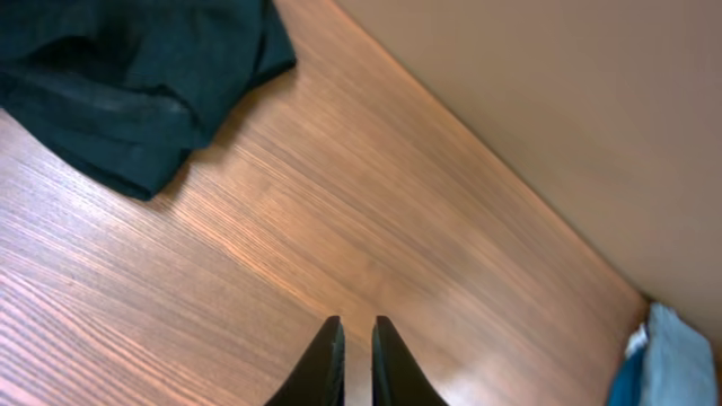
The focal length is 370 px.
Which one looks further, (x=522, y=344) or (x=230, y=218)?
(x=522, y=344)

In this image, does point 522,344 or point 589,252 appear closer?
point 522,344

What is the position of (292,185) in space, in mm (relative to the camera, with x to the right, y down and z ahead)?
(-88, -23, 466)

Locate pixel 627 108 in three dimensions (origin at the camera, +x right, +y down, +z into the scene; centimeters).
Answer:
(31.3, -11.2, 42.6)

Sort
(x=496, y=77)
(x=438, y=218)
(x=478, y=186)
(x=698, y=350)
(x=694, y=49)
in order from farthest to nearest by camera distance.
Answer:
1. (x=698, y=350)
2. (x=478, y=186)
3. (x=438, y=218)
4. (x=496, y=77)
5. (x=694, y=49)

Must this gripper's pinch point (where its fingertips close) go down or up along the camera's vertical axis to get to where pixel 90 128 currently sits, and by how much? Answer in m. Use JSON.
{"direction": "up", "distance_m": 0.110}

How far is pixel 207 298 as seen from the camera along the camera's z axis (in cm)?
40.2

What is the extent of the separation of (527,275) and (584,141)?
0.24 meters

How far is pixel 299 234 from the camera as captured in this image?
459 mm

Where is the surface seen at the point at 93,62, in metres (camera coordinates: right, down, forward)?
(-0.268, -0.141, 0.361)

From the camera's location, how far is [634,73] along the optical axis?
0.39 metres

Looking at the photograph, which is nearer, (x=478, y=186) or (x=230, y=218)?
(x=230, y=218)

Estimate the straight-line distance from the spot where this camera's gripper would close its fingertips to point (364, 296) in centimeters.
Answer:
39.8

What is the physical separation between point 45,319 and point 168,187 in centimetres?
16.5

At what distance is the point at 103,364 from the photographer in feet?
1.16

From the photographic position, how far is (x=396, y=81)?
1.844 ft

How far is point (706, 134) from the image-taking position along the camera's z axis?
401mm

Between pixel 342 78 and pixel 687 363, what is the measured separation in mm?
831

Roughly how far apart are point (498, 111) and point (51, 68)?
0.54 meters

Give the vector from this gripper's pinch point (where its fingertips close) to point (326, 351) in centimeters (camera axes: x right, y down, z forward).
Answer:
(-0.6, -0.4, -2.3)

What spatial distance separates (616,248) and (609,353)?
0.20 m

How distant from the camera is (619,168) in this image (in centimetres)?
50.6

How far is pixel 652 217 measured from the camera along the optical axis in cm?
55.1

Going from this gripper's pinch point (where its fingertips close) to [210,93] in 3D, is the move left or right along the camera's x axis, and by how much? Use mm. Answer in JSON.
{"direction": "left", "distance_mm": 155}

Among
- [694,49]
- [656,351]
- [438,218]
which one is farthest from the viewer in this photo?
[656,351]

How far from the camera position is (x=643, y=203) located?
0.54 metres

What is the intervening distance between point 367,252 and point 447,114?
0.27 meters
